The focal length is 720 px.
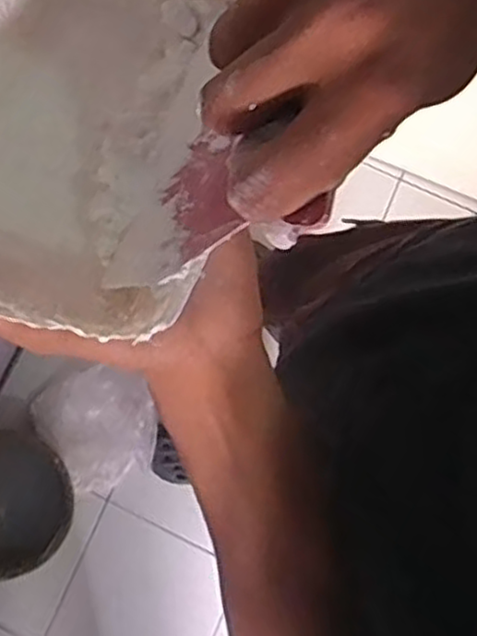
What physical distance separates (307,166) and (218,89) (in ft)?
0.121

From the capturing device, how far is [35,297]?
0.291 meters

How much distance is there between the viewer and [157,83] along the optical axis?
294 millimetres

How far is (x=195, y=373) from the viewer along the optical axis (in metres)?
0.318

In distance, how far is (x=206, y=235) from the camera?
0.240 metres

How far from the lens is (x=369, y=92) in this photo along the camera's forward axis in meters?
0.190

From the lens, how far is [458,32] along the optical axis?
20.0 centimetres

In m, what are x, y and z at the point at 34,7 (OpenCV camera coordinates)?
(-0.088, -0.135, 0.291)

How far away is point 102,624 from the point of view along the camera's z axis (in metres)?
1.545

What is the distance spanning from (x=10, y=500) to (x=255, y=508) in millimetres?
1178

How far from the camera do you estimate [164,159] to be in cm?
28.2

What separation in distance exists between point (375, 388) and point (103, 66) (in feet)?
0.782

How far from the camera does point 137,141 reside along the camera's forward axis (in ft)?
0.933

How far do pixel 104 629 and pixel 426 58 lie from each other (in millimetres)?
1545

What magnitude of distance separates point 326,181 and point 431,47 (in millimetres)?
46

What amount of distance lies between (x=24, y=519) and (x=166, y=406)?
121.3 cm

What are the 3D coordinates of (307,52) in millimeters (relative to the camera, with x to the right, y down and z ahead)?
(19, -72, 190)

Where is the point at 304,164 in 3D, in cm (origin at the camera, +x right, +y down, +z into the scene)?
(1.8, -4.3, 19.8)
